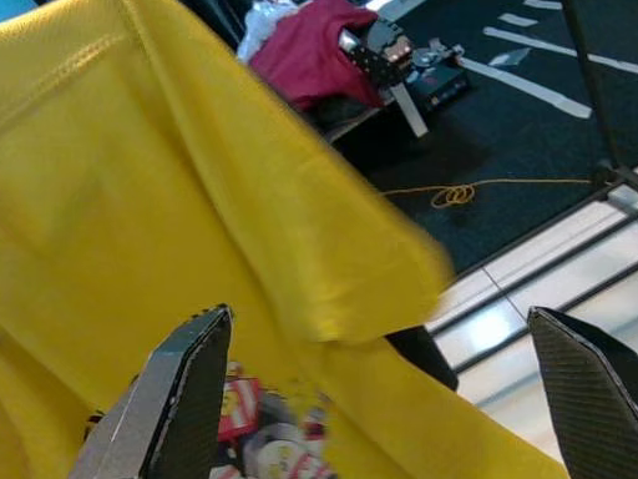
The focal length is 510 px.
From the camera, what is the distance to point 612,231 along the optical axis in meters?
1.039

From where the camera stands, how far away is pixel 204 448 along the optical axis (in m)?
0.088

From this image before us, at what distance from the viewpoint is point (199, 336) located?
0.311 ft

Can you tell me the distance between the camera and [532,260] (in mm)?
1116

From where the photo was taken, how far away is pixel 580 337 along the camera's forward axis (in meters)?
0.090

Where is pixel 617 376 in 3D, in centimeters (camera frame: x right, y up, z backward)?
(4.8, -2.2, -8.0)

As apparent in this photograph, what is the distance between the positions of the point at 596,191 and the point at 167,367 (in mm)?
1250

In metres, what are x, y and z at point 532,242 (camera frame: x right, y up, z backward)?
(0.489, -0.008, -1.150)

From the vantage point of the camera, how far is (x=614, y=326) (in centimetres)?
93.1

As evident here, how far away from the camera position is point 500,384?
0.969 metres

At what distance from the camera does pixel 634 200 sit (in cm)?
107.4

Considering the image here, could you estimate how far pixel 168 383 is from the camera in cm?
8.1

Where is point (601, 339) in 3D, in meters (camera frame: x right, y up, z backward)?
(0.050, -0.018, -0.088)

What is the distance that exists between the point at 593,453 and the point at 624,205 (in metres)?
1.178
